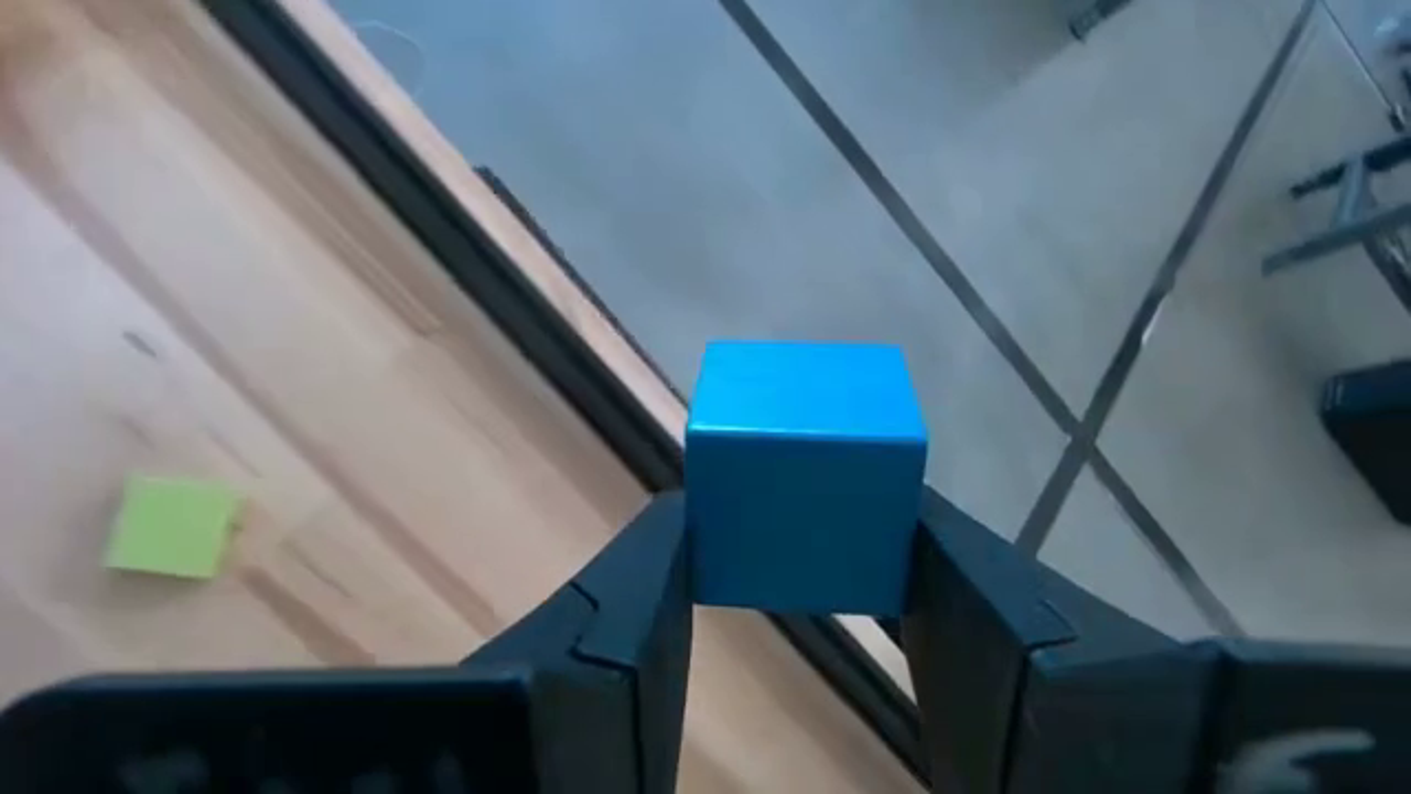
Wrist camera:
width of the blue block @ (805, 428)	3.0 cm
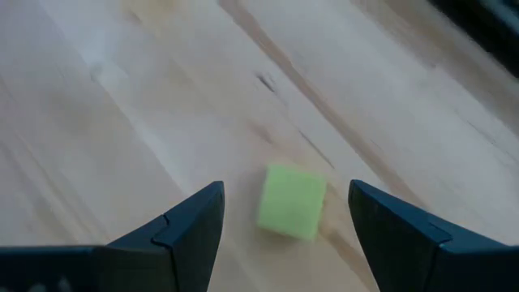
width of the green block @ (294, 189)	2.9 cm
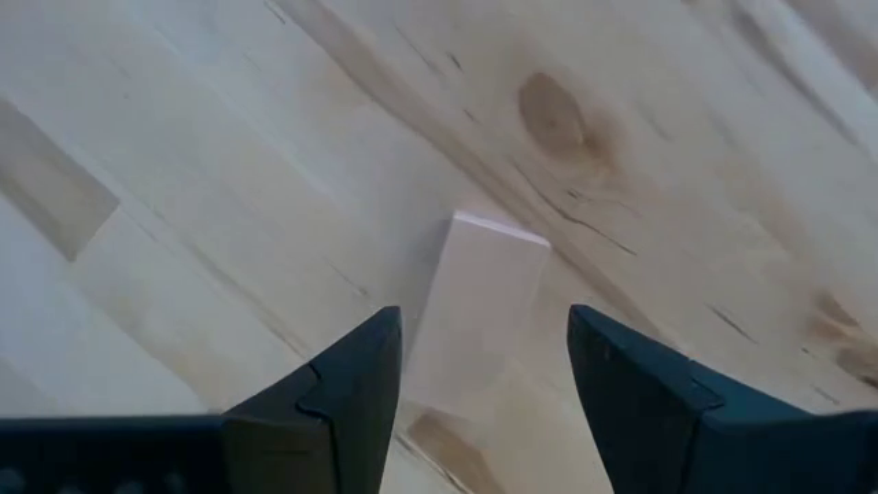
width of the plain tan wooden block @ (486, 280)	2.9 cm
